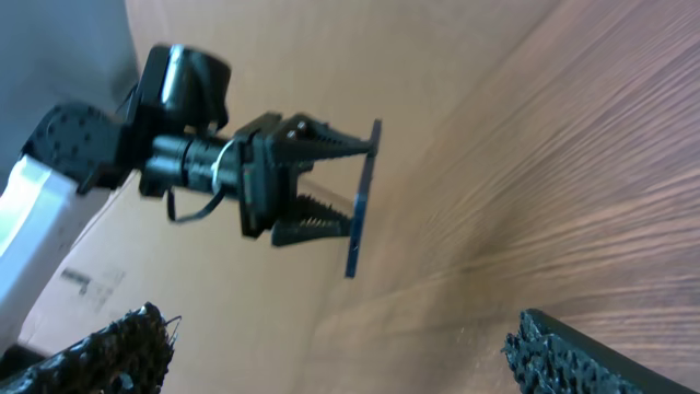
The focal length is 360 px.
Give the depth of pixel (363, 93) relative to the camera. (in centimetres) About 76.9 cm.
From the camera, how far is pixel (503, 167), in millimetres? About 441 mm.
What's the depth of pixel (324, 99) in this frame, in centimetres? About 82.1 cm.
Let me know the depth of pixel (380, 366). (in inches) About 20.1 in.
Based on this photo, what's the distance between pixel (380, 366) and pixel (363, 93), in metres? About 0.534 m.
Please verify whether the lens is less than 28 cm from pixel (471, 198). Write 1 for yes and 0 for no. 0
